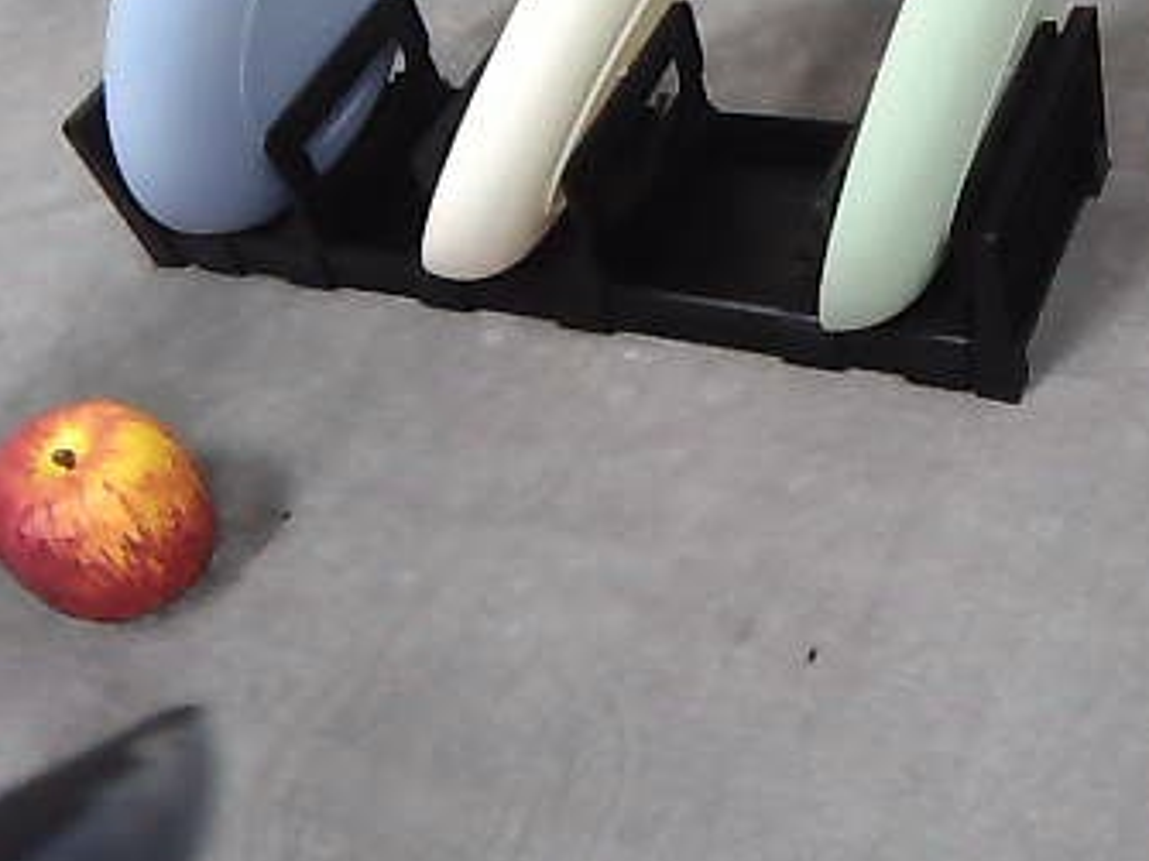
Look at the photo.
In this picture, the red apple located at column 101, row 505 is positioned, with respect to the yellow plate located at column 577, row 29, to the left.
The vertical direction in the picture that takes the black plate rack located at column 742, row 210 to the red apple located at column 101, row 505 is down.
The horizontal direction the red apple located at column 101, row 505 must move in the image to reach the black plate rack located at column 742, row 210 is right.
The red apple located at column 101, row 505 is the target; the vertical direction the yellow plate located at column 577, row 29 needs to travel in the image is down.
